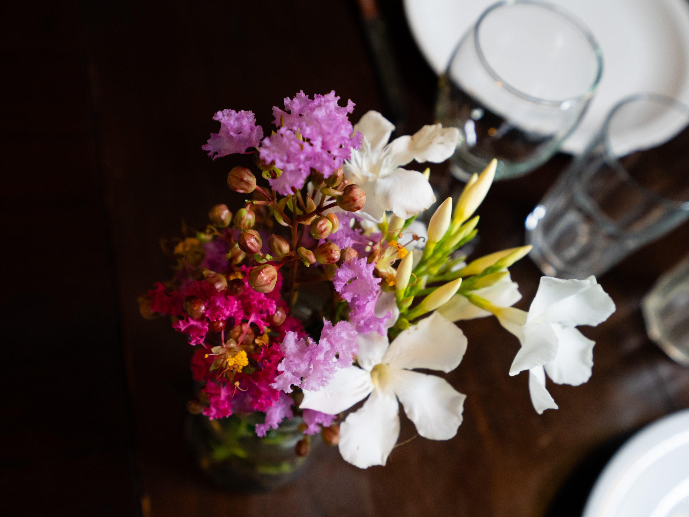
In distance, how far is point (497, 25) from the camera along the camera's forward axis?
20.1 inches

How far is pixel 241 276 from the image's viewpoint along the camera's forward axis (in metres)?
0.25

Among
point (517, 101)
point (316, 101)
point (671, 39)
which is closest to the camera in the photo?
point (316, 101)

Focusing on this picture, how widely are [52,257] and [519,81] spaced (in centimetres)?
46

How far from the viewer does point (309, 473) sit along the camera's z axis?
431 millimetres

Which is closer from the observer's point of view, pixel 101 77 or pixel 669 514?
pixel 669 514

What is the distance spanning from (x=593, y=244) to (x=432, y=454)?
0.28 metres

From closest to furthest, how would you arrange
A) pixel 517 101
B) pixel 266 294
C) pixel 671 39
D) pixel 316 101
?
pixel 316 101, pixel 266 294, pixel 517 101, pixel 671 39

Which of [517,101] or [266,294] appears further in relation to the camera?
[517,101]

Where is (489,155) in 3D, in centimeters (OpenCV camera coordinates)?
(14, -10, 51)

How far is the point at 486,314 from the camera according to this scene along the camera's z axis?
0.28 meters

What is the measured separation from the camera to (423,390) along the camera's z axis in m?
0.26

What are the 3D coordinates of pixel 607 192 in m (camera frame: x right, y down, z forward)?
(0.28, -0.07, 0.59)

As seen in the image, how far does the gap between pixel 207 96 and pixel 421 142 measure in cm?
37

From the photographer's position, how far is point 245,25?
1.98 ft

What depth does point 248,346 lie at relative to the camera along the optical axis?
0.25m

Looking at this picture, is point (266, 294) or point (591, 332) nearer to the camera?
point (266, 294)

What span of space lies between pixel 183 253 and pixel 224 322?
7 cm

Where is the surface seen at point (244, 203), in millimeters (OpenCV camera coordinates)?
(-63, -35, 347)

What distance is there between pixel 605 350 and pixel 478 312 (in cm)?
33

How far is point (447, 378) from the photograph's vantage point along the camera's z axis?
0.47 m

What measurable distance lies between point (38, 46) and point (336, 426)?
0.50m

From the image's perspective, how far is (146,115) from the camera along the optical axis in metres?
0.54
